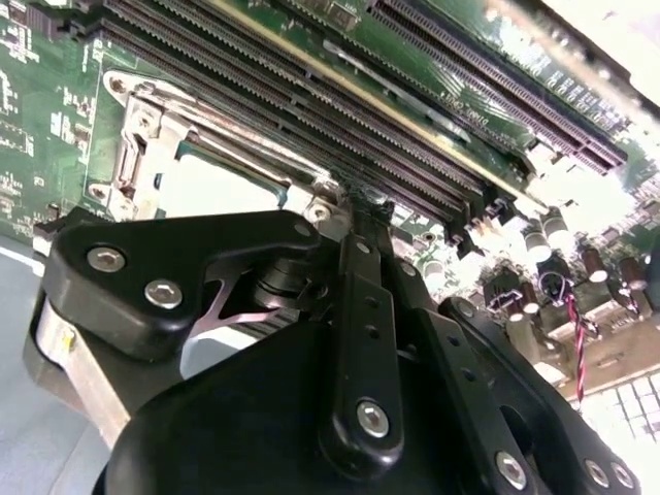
Find out if the bright cpu near x=210, y=185 is farther than 37 centimetres from the camera
True or false?
false
Please compare the spot at x=546, y=161 and the spot at x=77, y=203 and say which is nearer to the camera.
the spot at x=546, y=161
Could you estimate how far the spot at x=217, y=367 is from the camera? Report lengths in cm. Roughly is fine. Say it as you would aloud.
seven centimetres
